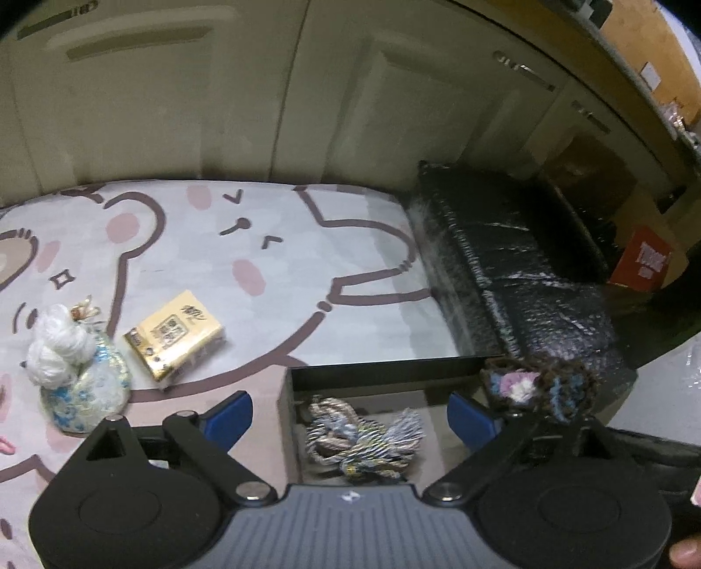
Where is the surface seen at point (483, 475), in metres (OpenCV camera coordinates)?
(0.031, 0.036, 0.065)

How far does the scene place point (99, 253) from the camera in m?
0.278

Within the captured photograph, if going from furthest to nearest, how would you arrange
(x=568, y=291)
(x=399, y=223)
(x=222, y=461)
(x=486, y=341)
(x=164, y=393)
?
(x=399, y=223) → (x=568, y=291) → (x=486, y=341) → (x=164, y=393) → (x=222, y=461)

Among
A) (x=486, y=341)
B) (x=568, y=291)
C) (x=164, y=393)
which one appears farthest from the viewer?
(x=568, y=291)

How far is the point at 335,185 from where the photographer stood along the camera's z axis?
422 millimetres

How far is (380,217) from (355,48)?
223 mm

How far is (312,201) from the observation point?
395 millimetres

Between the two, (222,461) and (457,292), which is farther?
(457,292)

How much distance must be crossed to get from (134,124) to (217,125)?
10.5 centimetres

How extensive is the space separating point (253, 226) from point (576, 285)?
1.319 ft

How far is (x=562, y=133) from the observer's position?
15.52 inches

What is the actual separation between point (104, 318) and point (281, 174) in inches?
11.33

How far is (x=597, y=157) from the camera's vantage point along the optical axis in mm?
439

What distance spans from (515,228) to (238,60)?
0.372 m

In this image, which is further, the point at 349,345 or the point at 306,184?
the point at 306,184

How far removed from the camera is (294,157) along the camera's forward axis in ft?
1.268

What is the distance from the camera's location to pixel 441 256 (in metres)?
0.360

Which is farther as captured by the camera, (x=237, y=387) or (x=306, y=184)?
(x=306, y=184)

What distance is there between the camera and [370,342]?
1.053 ft

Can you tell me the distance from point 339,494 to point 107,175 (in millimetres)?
463

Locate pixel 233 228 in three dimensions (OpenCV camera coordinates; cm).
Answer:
(-13.2, -10.5, 34.3)

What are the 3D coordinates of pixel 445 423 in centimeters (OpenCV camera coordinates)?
(9.2, 9.9, 29.9)

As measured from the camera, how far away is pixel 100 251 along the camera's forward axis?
279 mm
